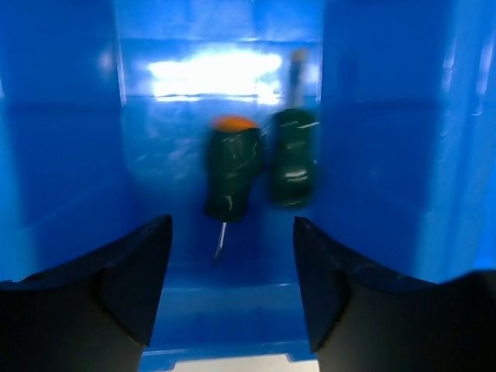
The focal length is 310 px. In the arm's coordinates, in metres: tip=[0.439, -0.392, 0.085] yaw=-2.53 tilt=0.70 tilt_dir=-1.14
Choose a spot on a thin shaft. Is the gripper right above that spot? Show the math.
Thin shaft: at (225, 224)
Spot straight below the gripper: (224, 204)
Gap right in the picture ≈ 0.002 m
Gap up in the picture ≈ -0.020 m
Picture right, in the arm's axes = (cos(yaw), sin(yaw)) = (cos(-2.53), sin(-2.53)) = (-0.819, -0.574)
Picture up, in the arm's axes = (-sin(yaw), cos(yaw)) = (0.574, -0.819)
Move = gap right · picture right + gap up · picture up = 0.002 · (-0.819, -0.574) + (-0.020) · (0.574, -0.819) = (-0.013, 0.015) m
Target = tip + move = (0.439, -0.392) + (-0.013, 0.015) = (0.426, -0.377) m
Distance to move = √((-0.013)² + 0.015²) = 0.01985 m
Lined up (within 0.02 m)? 0.01985 < 0.02, so yes
